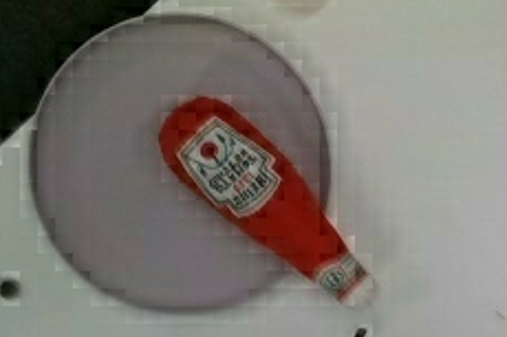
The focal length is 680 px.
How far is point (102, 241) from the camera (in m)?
0.546
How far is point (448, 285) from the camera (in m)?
0.579
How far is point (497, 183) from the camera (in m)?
0.584
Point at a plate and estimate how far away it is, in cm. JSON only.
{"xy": [115, 210], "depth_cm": 54.7}
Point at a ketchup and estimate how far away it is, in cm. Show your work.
Location: (259, 197)
Opposite edges: (246, 233), (296, 174)
Apparent size = √((296 − 246)² + (233 − 174)²) = 77 px
Actual size ≈ 6.0 cm
Distance from the camera = focal length × actual size ÷ apparent size = 680 × 6.0 ÷ 77 = 53.0 cm
